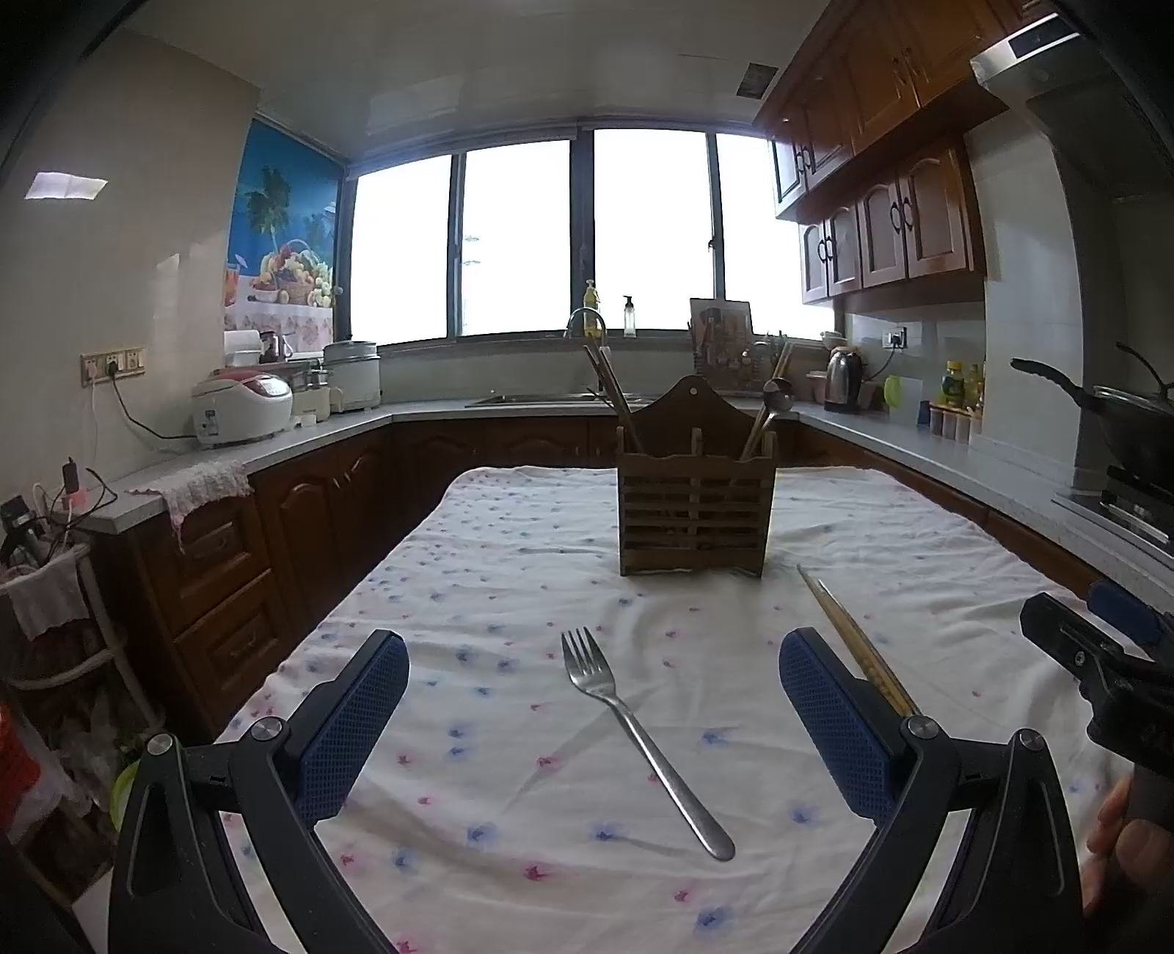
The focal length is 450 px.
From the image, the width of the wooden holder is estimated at 15 centimetres.
